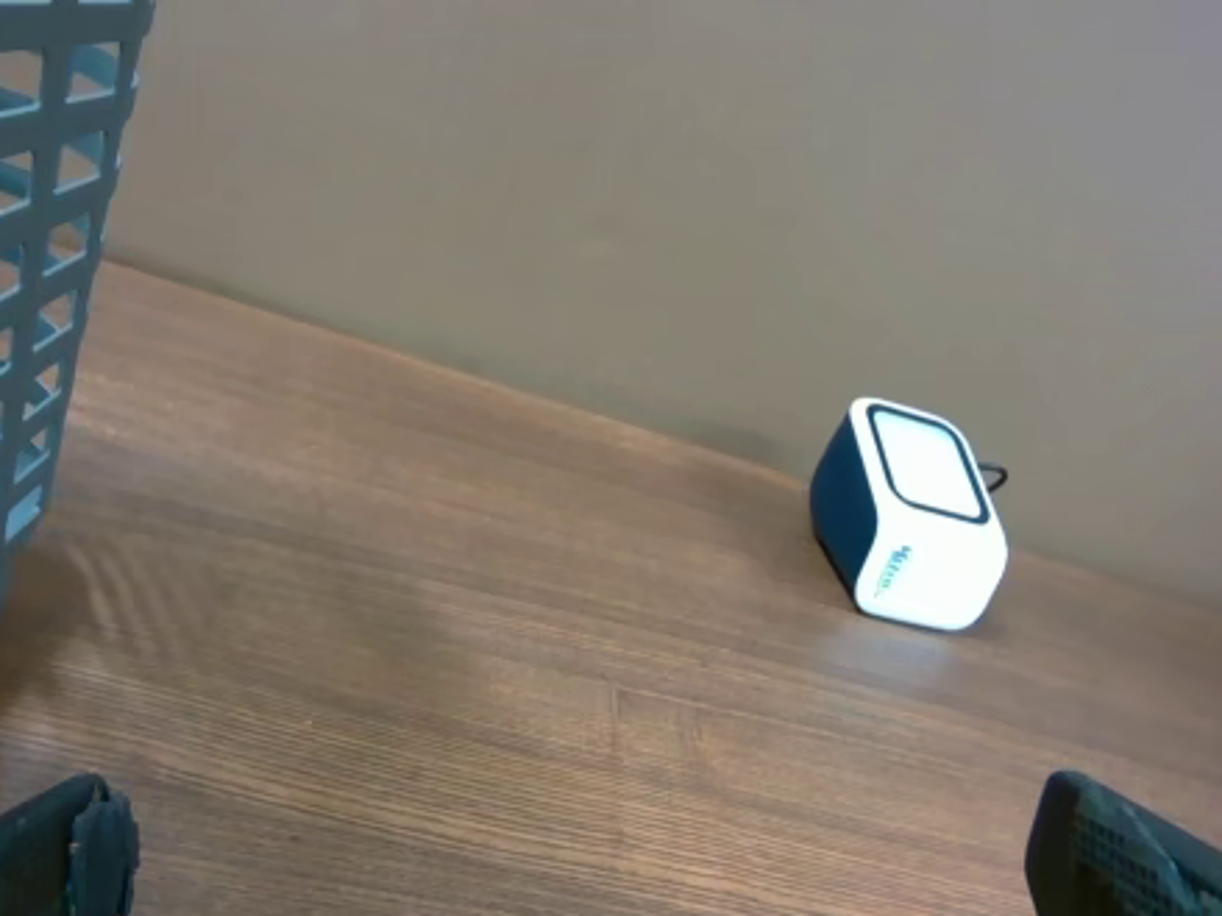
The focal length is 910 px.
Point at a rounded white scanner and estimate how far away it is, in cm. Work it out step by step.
Location: (908, 533)
Opposite edges: (811, 484), (1007, 549)
Span in the image = √((1007 − 811)² + (549 − 484)²) = 206 px
Physical span ≈ 12.3 cm
Distance from the camera = focal length × physical span ÷ span in the image = 910 × 12.3 ÷ 206 = 54.3 cm
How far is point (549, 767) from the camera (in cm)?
34.2
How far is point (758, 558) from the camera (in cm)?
53.1
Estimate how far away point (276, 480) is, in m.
0.44
